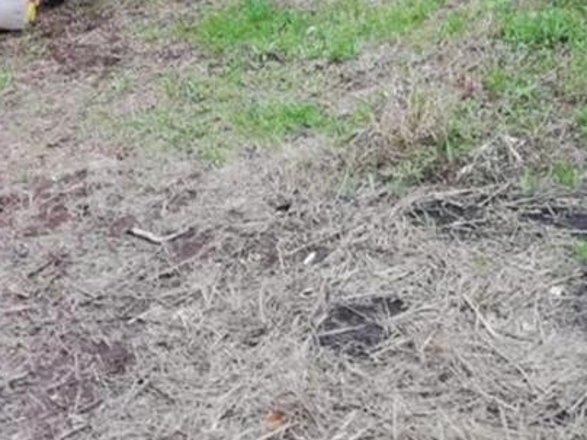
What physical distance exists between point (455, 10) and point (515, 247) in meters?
3.02

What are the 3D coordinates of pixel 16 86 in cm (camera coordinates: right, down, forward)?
(-176, -85, 777)

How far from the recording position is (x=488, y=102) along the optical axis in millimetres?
6433

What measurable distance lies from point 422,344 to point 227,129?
233 centimetres

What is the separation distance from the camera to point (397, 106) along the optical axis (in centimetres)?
609

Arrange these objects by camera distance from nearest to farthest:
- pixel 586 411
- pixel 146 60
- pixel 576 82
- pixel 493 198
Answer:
pixel 586 411 < pixel 493 198 < pixel 576 82 < pixel 146 60

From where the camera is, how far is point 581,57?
6.88 metres

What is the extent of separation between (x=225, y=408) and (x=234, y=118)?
2.59 m

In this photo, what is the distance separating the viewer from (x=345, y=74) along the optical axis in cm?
712

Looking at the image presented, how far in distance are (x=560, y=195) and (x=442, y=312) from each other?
43.4 inches

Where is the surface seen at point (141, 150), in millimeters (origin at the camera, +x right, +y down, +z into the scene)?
(-799, -368, 6492)

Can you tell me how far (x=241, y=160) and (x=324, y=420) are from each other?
2.16 m

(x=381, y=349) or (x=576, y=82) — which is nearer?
(x=381, y=349)

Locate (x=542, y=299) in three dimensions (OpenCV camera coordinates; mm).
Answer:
(949, 300, 4810)

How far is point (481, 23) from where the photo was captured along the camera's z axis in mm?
7397

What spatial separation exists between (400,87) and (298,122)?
22.3 inches

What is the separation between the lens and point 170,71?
7.58 m

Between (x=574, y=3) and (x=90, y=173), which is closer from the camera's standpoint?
(x=90, y=173)

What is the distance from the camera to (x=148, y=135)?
667cm

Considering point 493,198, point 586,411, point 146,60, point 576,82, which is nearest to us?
point 586,411

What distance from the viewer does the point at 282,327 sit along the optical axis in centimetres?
482

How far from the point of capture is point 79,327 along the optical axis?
4.98 m

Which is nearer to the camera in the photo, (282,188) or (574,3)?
(282,188)
